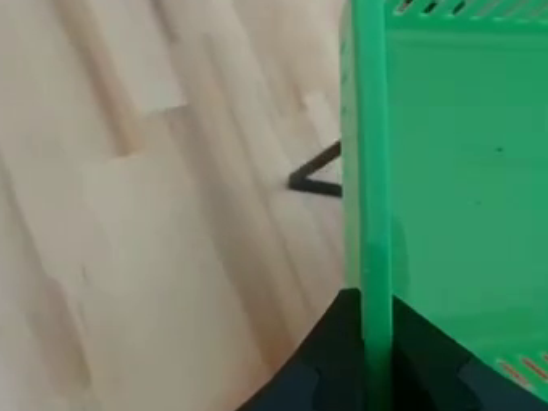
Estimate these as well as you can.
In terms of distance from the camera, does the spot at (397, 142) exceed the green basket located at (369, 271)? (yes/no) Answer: yes
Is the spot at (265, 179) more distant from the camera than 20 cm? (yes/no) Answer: yes
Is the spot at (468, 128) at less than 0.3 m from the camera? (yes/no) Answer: yes
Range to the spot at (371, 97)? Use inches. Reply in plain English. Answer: The depth of the spot at (371, 97) is 3.3 in.
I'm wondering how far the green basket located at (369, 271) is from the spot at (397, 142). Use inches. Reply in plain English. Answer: The spot at (397, 142) and the green basket located at (369, 271) sit about 5.3 in from each other.
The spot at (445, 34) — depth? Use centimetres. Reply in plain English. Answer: The depth of the spot at (445, 34) is 21.2 cm.
